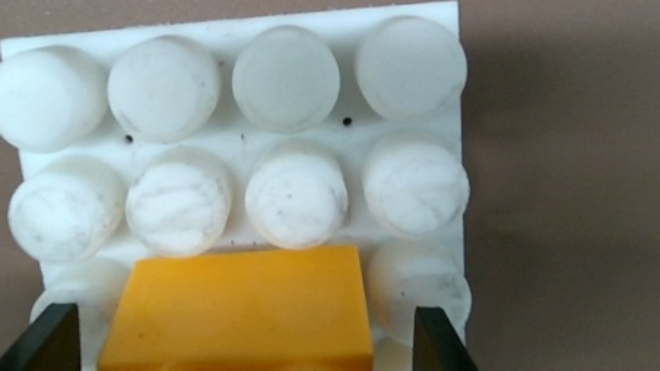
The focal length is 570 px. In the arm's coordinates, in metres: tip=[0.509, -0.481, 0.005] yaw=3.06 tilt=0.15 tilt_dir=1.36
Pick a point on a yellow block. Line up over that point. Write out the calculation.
Yellow block: pixel (237, 349)
Spot straight below the gripper: (249, 318)
Gap right in the picture ≈ 0.001 m
Gap up in the picture ≈ 0.015 m (measured parallel to the ground, though from here the point appears below the landing spot)
Picture right, in the arm's axes = (cos(yaw), sin(yaw)) = (cos(3.06), sin(3.06)) = (-0.997, 0.082)
Picture up, in the arm's axes = (-sin(yaw), cos(yaw)) = (-0.082, -0.997)
Move = gap right × picture right + gap up × picture up = 0.001 × (-0.997, 0.082) + 0.015 × (-0.082, -0.997) = (-0.002, -0.015) m
Target = tip + move = (0.509, -0.481) + (-0.002, -0.015) = (0.507, -0.496) m
Length of the move = √((-0.002)² + (-0.015)²) = 0.015 m
Lined up to begin with (within 0.02 m)? 0.015 < 0.02, so yes
